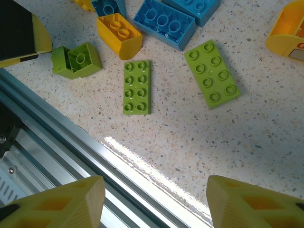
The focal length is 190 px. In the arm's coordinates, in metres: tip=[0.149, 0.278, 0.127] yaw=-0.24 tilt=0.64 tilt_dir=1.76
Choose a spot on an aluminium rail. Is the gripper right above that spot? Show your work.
Aluminium rail: pixel (57, 142)
Spot straight below the gripper: (187, 158)
Gap right in the picture ≈ -0.183 m
Gap up in the picture ≈ 0.018 m
Picture right, in the arm's axes = (cos(yaw), sin(yaw)) = (cos(-0.24), sin(-0.24)) = (0.971, -0.238)
Picture up, in the arm's axes = (-sin(yaw), cos(yaw)) = (0.238, 0.971)
Move = gap right × picture right + gap up × picture up = -0.183 × (0.971, -0.238) + 0.018 × (0.238, 0.971) = (-0.173, 0.061) m
Goal = tip + move = (0.149, 0.278) + (-0.173, 0.061) = (-0.024, 0.339) m
Distance to move = √((-0.173)² + 0.061²) = 0.183 m
Lined up (within 0.02 m)? 0.183 ≥ 0.02, so no
